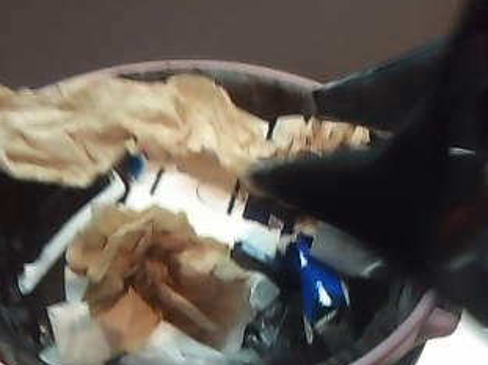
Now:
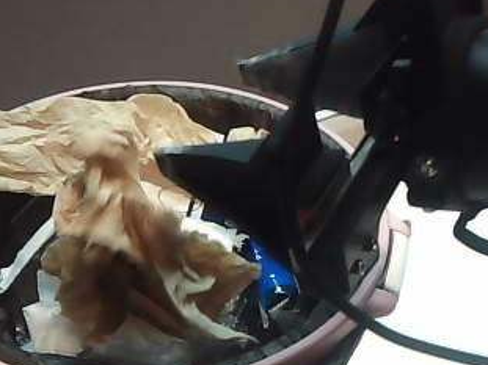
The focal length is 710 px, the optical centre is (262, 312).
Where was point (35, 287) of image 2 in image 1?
[61, 286]
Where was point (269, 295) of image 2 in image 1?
[314, 305]
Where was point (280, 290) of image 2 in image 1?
[328, 301]
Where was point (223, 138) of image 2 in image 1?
[269, 127]
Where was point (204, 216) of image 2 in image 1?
[246, 214]
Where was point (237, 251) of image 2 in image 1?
[280, 254]
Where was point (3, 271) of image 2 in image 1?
[28, 269]
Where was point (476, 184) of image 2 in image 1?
moved
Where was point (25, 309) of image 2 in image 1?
[50, 309]
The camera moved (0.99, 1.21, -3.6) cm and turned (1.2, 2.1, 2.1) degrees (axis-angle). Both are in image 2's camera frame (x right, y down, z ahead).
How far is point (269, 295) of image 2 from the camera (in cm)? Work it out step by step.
In image 1: (314, 305)
Lens distortion: small
With the camera's turn undone = (314, 305) rotated by (-1.2, -2.1, -2.1) degrees = (288, 318)
Shift in y = 318 − 295 = 23 px
Pixels from centre = 318 − 312 = 6 px
Depth = (focal length × move down − pixels from centre × move ahead) / shift = (710 × 1.21 − 6 × (-3.6)) / 23 = (859.1 − (-21.6)) / 23 = 880.7 / 23 = 38.3 cm
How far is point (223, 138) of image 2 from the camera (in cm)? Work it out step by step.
In image 1: (269, 127)
Lens distortion: small
With the camera's turn undone = (269, 127) rotated by (-1.2, -2.1, -2.1) degrees = (237, 143)
Shift in x = 237 − 223 = 14 px
Pixels from centre = 237 − 262 = -25 px
Depth = (focal length × move right − pixels from centre × move ahead) / shift = (710 × 0.99 − (-25) × (-3.6)) / 14 = (702.9 − 90) / 14 = 612.9 / 14 = 43.8 cm
